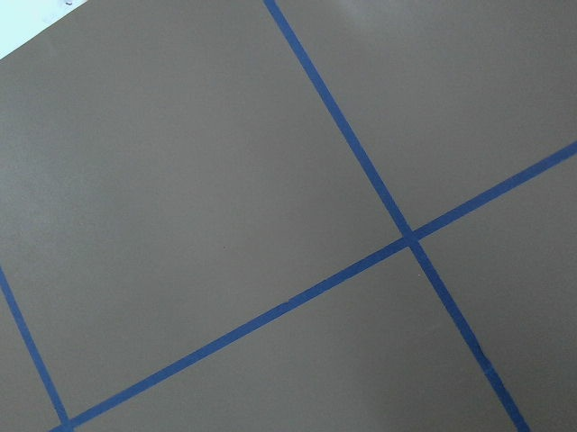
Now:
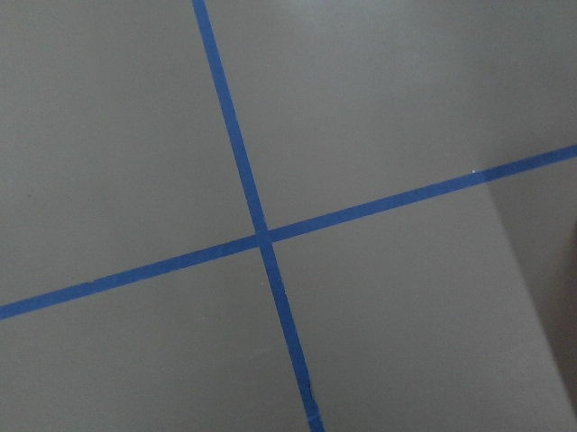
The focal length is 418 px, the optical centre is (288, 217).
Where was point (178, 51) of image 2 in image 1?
[301, 105]
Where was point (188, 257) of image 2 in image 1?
[355, 267]
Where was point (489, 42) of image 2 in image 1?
[568, 16]
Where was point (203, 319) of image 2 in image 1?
[379, 312]
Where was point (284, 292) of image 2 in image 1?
[439, 278]
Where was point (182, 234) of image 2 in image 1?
[345, 250]
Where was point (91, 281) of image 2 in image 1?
[286, 301]
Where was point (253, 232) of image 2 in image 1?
[401, 235]
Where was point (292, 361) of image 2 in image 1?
[460, 330]
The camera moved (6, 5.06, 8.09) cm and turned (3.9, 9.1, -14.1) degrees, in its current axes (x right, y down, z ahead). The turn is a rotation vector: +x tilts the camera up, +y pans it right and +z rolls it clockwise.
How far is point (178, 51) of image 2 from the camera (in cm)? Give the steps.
In image 1: (301, 105)
Lens distortion: small
Without the rotation = (301, 105) rotated by (-3.9, -9.1, 14.1) degrees = (259, 133)
Disparity in y = 133 - 51 = 82 px
Pixels from centre = 133 - 217 = -84 px
Depth = (focal length × move down - pixels from centre × move ahead) / disparity = (418 × 5.06 - (-84) × 8.09) / 82 = (2115.08 - (-679.56)) / 82 = 2794.64 / 82 = 34.1 cm
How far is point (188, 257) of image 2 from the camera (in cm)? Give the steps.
In image 1: (355, 267)
Lens distortion: small
Without the rotation = (355, 267) rotated by (-3.9, -9.1, 14.1) degrees = (271, 302)
Disparity in x = 271 - 188 = 83 px
Pixels from centre = 271 - 288 = -17 px
Depth = (focal length × move right - pixels from centre × move ahead) / disparity = (418 × 6 - (-17) × 8.09) / 83 = (2508 - (-137.53)) / 83 = 2645.53 / 83 = 31.9 cm
